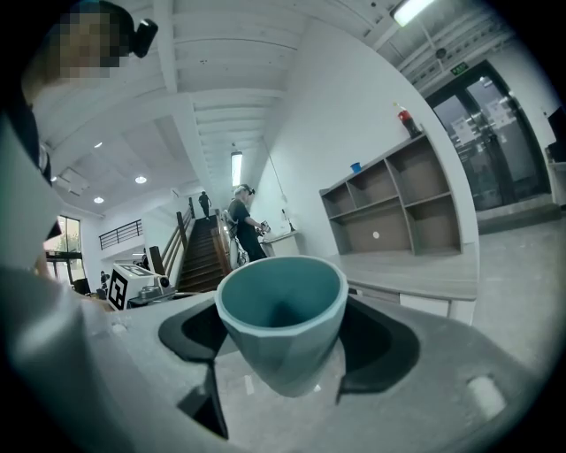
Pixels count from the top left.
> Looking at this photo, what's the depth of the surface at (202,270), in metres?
2.94
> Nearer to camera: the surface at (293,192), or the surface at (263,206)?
surface at (293,192)
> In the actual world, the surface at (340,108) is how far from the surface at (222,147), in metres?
2.17
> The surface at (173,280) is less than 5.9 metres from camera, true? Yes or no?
Yes.
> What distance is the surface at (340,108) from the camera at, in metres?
0.80
